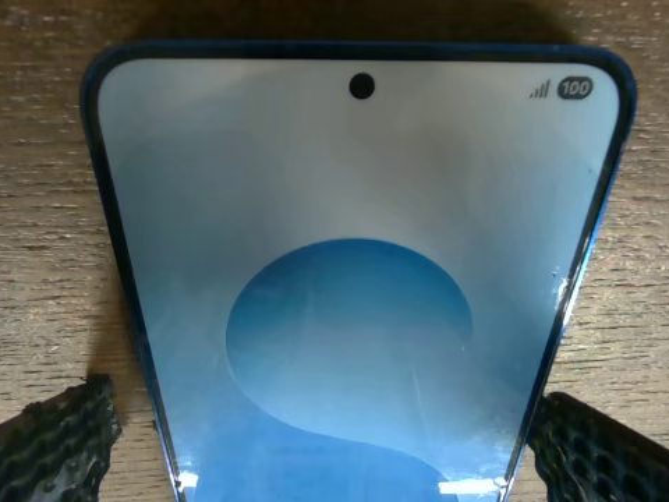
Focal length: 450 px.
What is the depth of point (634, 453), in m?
0.068
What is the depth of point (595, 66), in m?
0.060
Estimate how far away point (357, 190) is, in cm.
6.8
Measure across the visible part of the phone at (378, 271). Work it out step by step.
Physical size: about 7.8 cm
Edges: (120, 271), (581, 271)
Size in the image = 581 - 120 = 461 px
